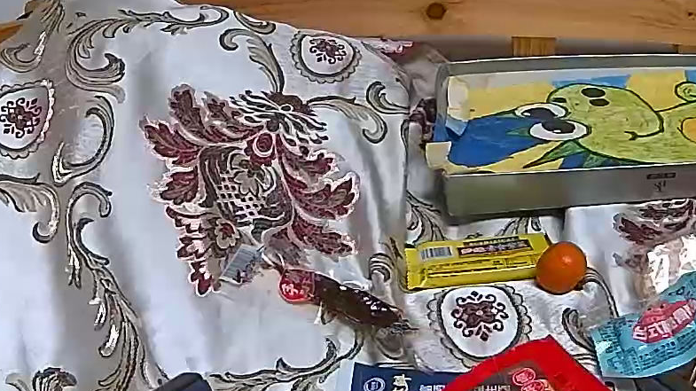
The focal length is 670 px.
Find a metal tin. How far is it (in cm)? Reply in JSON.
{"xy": [472, 195], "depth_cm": 50.7}
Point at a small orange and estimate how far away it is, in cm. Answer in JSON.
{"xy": [560, 271], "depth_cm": 42.7}
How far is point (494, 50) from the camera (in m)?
0.703
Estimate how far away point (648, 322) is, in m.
0.379
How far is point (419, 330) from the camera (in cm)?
40.7
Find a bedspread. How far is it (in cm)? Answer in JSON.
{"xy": [28, 263], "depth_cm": 35.2}
